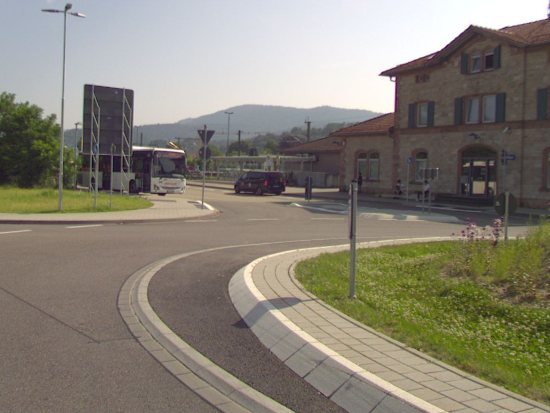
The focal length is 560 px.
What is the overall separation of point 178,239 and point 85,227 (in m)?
4.92

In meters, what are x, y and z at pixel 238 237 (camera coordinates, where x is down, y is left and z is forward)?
(0.87, 1.10, 16.42)

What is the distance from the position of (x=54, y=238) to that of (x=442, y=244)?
9.74 m

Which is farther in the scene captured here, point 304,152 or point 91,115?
point 304,152

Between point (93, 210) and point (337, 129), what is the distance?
27.6 m

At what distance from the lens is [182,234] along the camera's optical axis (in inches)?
674

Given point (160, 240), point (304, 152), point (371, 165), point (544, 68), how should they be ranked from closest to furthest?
point (160, 240), point (544, 68), point (371, 165), point (304, 152)

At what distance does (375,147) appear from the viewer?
143 ft

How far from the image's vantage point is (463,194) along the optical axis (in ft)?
121

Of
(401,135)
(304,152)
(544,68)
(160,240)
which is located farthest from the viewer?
(304,152)

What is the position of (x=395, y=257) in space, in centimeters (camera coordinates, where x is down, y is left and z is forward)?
(94, -227, 1161)

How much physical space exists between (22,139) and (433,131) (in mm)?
27743

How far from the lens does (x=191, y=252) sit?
39.9ft

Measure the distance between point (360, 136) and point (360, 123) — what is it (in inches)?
74.5

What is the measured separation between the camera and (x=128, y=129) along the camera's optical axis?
95.8 feet

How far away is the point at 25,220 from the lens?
61.0ft

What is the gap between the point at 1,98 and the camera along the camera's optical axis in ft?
130

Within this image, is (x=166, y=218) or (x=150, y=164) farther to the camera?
(x=150, y=164)

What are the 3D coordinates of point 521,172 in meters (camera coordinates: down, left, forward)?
(-1.92, -13.22, 33.71)

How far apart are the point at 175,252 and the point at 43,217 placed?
1048 cm

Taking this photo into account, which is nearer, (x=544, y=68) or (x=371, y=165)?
(x=544, y=68)

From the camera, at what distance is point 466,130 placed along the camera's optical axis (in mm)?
36371

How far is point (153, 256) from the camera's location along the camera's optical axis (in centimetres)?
1089
